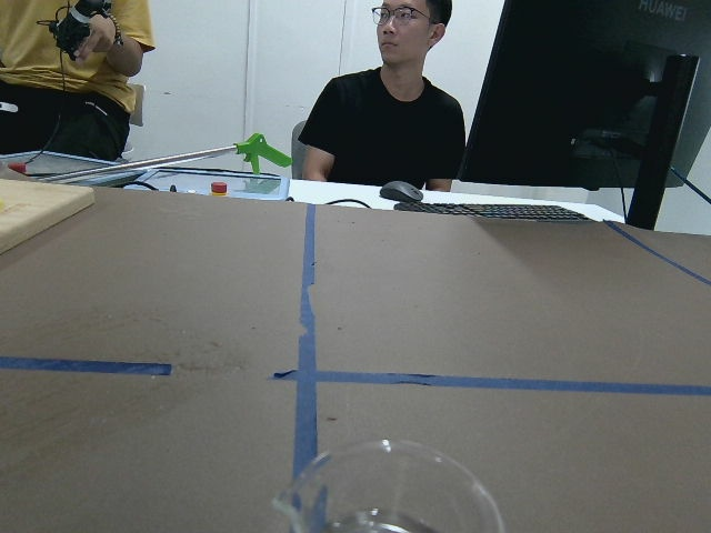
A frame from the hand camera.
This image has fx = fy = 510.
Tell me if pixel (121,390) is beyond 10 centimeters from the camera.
yes
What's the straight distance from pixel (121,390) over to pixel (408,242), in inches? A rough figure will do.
Just about 14 inches.
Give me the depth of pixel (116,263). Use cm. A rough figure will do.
The camera is 40 centimeters from pixel (116,263).
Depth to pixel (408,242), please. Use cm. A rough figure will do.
Somewhere near 54 centimeters.
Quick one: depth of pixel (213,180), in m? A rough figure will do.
Its depth is about 1.07 meters.
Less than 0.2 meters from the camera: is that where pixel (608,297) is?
no
